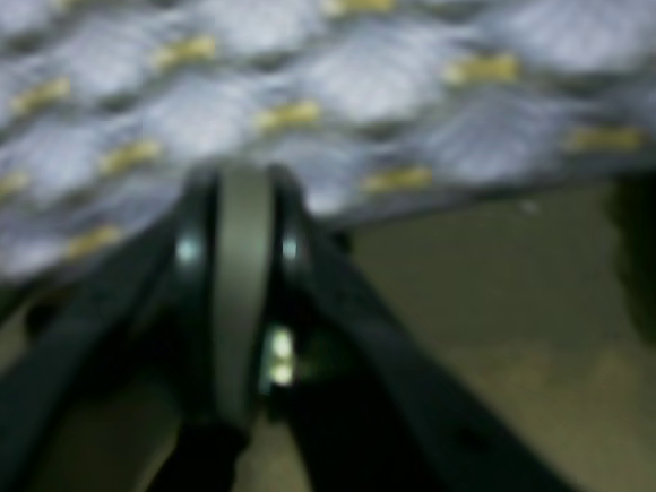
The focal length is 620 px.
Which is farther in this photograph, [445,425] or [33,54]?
[33,54]

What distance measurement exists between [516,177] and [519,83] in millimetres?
19

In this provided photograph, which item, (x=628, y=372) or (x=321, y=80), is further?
(x=628, y=372)

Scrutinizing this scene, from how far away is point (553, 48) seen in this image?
12.2 cm

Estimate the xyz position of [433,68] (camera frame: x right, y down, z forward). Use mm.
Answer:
(20, -35, 126)

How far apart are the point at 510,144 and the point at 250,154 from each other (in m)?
0.053

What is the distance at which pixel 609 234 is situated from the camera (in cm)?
93.0

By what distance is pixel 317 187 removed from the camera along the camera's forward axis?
0.137 m

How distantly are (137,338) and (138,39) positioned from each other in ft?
0.256

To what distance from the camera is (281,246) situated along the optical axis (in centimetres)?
10.0

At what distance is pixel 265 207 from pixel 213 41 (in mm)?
49

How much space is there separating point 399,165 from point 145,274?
64mm

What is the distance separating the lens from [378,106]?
13.0 centimetres

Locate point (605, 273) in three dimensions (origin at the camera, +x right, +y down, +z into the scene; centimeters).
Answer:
(38.5, 3.8, 94.6)

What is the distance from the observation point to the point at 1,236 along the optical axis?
0.150 m

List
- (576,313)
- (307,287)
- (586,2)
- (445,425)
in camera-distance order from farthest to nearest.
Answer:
(576,313) → (586,2) → (307,287) → (445,425)

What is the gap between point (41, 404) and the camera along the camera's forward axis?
0.064 m

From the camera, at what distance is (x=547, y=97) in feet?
0.411

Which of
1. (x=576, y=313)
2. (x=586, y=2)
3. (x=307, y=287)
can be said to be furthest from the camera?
(x=576, y=313)

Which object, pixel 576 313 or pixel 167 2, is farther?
pixel 576 313

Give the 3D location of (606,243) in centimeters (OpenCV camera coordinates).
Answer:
(38.1, -0.3, 93.3)

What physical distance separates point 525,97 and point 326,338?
0.069m

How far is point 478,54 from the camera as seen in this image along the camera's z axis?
124mm
